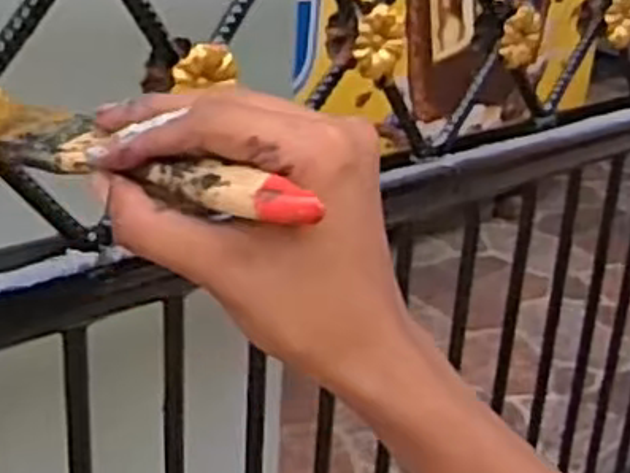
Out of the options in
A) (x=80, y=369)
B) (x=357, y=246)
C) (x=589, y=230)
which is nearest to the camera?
(x=357, y=246)

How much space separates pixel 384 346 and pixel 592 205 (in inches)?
79.46

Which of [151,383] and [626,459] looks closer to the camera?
[151,383]

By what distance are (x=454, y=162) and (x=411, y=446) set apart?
32.7 cm

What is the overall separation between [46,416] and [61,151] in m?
0.242

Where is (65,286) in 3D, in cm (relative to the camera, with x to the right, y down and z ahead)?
(-12.2, 2.4, 51.0)

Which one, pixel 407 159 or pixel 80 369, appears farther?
pixel 407 159

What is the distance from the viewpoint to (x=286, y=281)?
359 mm

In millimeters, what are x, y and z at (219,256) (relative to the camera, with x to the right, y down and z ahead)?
(-33, 7, 358)

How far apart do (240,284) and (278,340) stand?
0.025 metres

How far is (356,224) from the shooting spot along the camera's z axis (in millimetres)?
358

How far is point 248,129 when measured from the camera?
13.85 inches

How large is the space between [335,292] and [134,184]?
0.271 feet

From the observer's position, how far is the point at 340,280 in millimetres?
360

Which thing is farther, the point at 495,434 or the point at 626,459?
the point at 626,459

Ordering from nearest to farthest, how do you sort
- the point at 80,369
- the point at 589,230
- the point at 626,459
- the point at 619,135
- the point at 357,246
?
the point at 357,246
the point at 80,369
the point at 619,135
the point at 626,459
the point at 589,230

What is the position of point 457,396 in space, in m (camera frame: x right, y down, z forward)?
(0.054, 0.060, 0.382)

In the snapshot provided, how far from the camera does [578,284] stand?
2.105 metres

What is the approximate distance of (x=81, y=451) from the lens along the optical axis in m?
0.579

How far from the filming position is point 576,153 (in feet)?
2.537

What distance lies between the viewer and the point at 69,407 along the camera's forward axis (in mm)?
561

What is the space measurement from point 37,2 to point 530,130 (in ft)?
1.331

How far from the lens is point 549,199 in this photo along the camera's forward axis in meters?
2.352
